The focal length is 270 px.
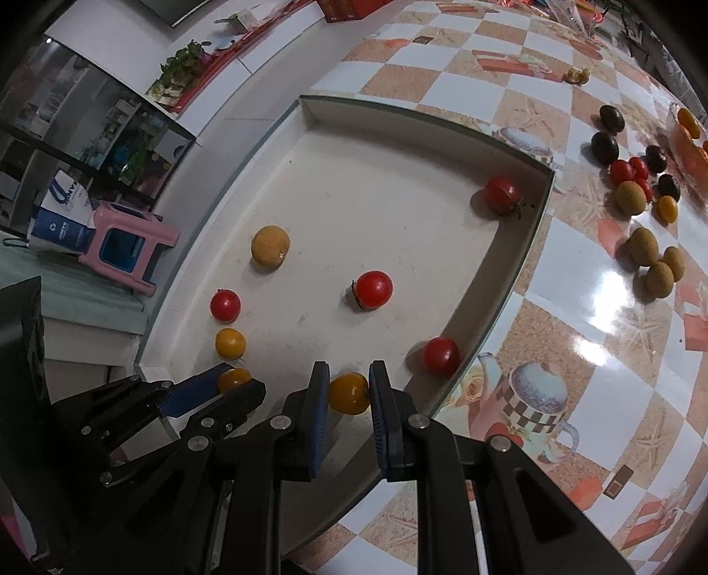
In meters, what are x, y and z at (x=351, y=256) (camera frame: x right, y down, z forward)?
(0.002, -0.030, 0.175)

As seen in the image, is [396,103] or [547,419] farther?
[396,103]

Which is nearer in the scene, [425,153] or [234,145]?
[425,153]

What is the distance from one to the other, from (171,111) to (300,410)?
5.807 feet

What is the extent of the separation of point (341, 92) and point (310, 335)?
24.2 centimetres

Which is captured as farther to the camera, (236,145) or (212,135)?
(212,135)

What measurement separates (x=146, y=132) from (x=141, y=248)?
0.701m

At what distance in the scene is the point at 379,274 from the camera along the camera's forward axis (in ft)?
0.491

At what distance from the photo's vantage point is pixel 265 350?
0.594 ft

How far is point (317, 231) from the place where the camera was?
18.8 cm

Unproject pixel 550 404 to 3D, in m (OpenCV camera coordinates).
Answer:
(0.119, 0.060, 0.119)

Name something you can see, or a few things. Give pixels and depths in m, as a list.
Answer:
- pink stool (128,243): 1.053 m
- checkered table (575,354): 0.118 m

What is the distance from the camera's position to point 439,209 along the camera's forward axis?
0.530 ft

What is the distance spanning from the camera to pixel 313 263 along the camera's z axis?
183 millimetres

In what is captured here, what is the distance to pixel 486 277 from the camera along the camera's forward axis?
0.473ft

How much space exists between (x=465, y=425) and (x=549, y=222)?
140mm

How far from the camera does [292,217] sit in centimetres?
19.9

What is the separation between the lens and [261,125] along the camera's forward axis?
1.112m
